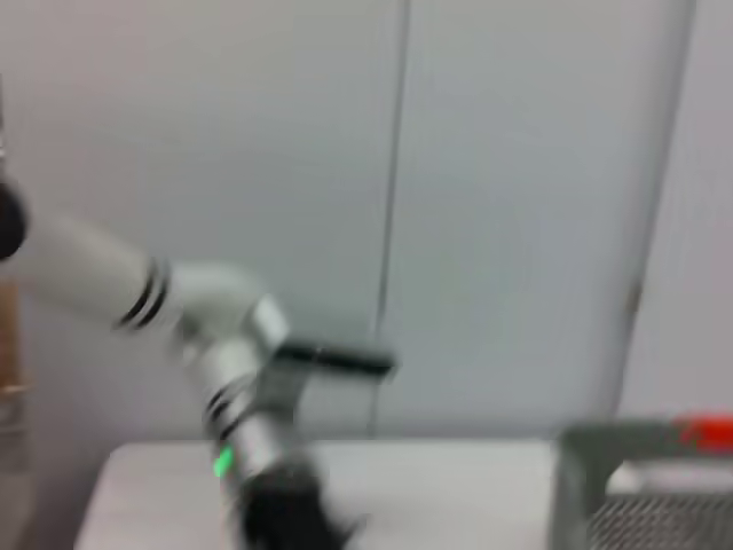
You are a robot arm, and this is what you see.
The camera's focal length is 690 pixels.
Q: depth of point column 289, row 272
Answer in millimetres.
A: 748 millimetres
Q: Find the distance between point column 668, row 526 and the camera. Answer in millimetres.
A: 537 millimetres
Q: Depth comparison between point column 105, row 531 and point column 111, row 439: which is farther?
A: point column 111, row 439
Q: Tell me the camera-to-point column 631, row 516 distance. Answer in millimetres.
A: 531 millimetres
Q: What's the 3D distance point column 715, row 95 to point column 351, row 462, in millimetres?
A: 559 millimetres
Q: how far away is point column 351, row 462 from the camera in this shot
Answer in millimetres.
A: 808 millimetres
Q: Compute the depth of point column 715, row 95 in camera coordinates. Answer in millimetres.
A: 722 millimetres
